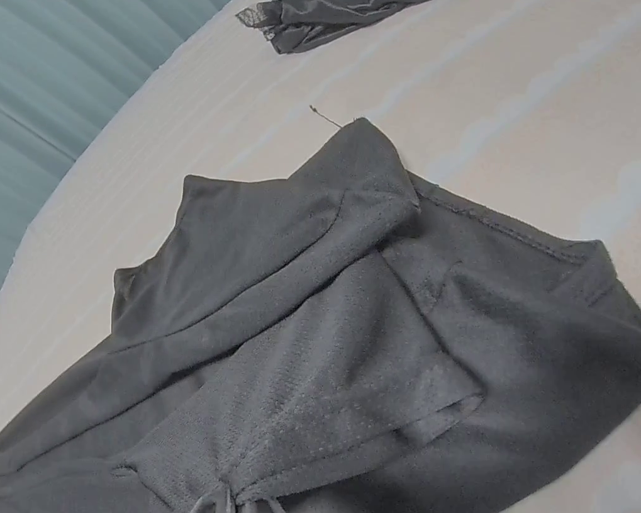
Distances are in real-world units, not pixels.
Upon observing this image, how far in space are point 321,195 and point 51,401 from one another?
29.2 centimetres

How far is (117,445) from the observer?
6.27 inches

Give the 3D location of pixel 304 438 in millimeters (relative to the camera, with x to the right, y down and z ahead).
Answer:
(-3, 63, 104)

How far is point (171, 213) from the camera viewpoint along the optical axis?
293 millimetres

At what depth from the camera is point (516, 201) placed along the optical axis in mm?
143

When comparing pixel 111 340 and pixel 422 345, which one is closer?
pixel 422 345

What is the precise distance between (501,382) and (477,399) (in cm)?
1.0

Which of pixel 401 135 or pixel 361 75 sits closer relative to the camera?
pixel 401 135

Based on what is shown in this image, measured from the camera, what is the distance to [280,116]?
0.937ft

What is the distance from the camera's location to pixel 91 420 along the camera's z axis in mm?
177

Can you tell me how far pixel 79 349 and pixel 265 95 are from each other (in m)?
0.326

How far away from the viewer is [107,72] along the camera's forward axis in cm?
121.5

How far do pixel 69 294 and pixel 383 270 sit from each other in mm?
416

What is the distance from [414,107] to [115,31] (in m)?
1.592

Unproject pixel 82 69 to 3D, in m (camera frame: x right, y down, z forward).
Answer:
(-0.991, -0.916, 1.153)

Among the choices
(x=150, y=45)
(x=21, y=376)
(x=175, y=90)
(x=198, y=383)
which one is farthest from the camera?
(x=150, y=45)

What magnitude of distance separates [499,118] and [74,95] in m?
1.716

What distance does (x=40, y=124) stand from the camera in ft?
3.865

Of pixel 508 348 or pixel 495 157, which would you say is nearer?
pixel 508 348

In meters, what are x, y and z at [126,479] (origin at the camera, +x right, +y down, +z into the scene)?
(-0.108, 0.129, 0.137)

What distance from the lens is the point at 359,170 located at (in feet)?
0.587

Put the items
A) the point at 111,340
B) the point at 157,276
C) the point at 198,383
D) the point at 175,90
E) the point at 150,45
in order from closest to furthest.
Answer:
the point at 198,383 → the point at 111,340 → the point at 157,276 → the point at 175,90 → the point at 150,45

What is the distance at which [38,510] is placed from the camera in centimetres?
14.5
